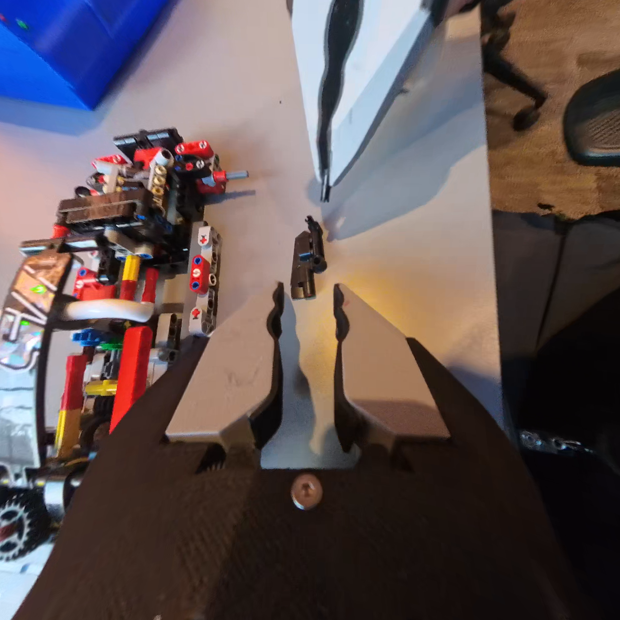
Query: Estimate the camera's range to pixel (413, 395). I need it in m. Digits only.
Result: 0.073
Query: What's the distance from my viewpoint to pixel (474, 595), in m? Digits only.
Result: 0.038
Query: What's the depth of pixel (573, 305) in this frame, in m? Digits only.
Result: 0.211
